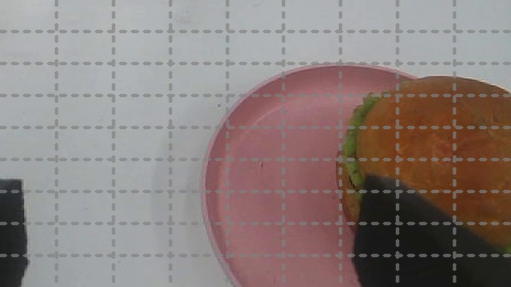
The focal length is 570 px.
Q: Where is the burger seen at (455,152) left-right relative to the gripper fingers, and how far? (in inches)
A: right: 5.3 inches
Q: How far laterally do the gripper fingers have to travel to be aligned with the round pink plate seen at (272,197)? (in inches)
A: right: 2.3 inches
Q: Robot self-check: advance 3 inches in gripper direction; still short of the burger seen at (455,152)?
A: yes
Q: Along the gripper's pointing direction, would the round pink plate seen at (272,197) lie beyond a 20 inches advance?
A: no
